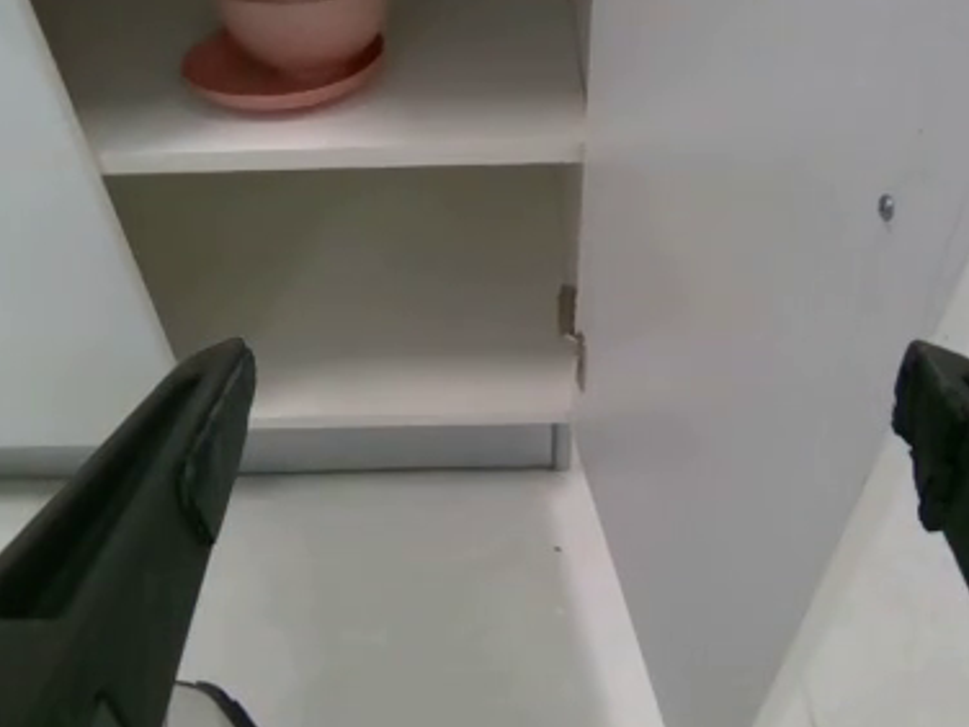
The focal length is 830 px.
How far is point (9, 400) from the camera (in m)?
0.777
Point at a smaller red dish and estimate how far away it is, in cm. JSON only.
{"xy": [230, 78], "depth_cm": 67.4}
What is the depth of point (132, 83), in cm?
69.6
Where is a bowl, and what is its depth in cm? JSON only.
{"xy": [305, 29], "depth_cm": 64.1}
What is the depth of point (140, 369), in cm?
75.6
